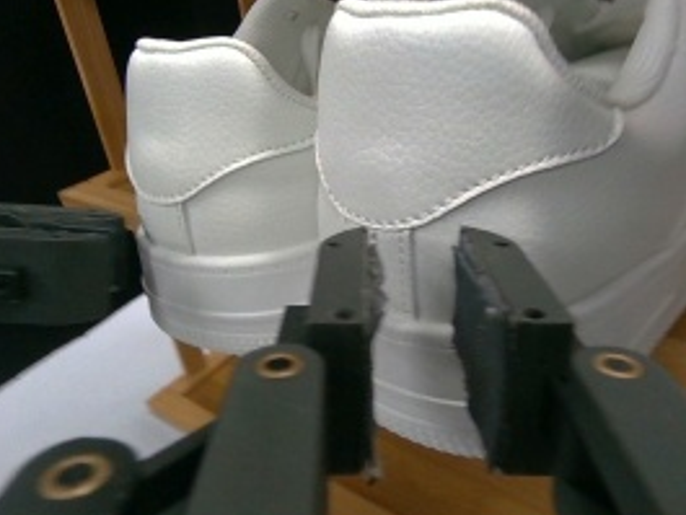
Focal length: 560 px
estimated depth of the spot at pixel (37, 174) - 1167 mm.
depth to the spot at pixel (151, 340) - 532 mm.
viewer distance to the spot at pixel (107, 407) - 464 mm.
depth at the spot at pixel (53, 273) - 176 mm.
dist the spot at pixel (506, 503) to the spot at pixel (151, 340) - 346 mm.
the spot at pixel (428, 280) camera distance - 122 mm.
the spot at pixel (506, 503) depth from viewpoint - 331 mm.
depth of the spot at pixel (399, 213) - 122 mm.
